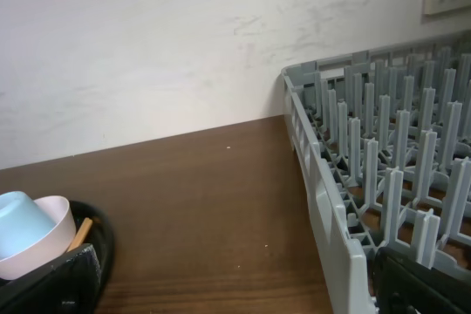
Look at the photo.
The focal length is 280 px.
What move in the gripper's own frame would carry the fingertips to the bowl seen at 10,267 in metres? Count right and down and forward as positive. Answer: (-0.249, +0.173, +0.160)
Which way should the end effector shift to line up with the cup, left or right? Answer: left
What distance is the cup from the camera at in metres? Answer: 0.321
